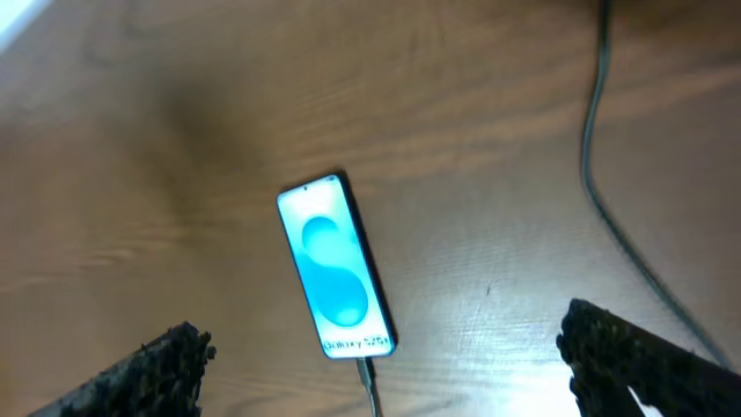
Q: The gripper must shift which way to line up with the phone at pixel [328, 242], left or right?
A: left
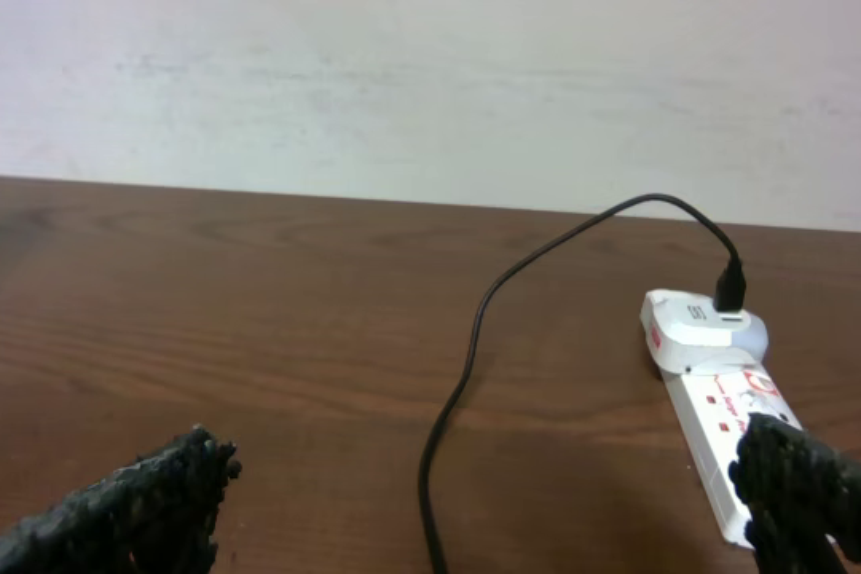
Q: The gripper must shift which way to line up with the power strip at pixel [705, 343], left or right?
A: right
